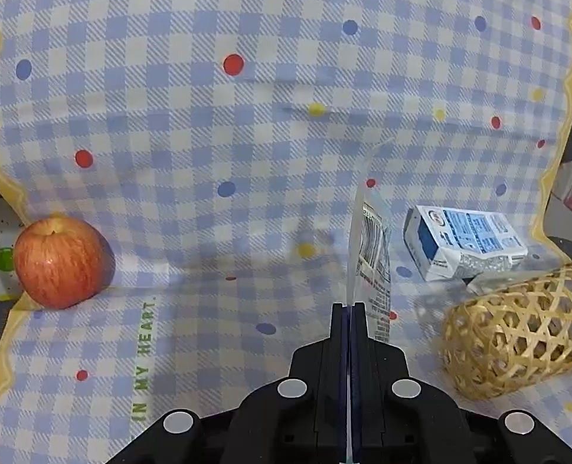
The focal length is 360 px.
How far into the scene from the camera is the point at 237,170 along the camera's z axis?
0.28 metres

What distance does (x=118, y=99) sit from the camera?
0.22m

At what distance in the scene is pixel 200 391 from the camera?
0.20 m

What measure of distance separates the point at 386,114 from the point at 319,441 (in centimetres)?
26.3

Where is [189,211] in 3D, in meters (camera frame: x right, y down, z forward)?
(-0.078, -0.016, 0.287)

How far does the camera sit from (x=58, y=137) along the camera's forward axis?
22.3cm

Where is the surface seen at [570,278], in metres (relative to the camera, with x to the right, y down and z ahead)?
(0.196, 0.034, 0.195)

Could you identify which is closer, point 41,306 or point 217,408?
point 217,408

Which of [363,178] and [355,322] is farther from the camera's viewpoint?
[363,178]

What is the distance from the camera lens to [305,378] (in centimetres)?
8.8

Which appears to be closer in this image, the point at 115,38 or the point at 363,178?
the point at 115,38

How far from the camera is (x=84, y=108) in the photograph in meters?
0.22

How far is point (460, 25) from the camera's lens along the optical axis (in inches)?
9.93

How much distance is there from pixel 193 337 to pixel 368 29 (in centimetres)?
25.6

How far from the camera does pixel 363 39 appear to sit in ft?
0.79

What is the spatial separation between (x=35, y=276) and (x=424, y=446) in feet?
0.92

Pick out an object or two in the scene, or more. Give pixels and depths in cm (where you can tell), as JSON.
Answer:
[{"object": "apple", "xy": [59, 261], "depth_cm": 24.0}, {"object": "woven bamboo basket", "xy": [526, 331], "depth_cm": 17.7}, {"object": "blue-checked cloth", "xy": [224, 60], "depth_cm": 22.4}, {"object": "clear plastic wrapper", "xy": [372, 261]}, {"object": "blue-and-white carton", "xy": [460, 240], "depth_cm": 30.5}]

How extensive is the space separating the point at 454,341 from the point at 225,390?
14.5cm
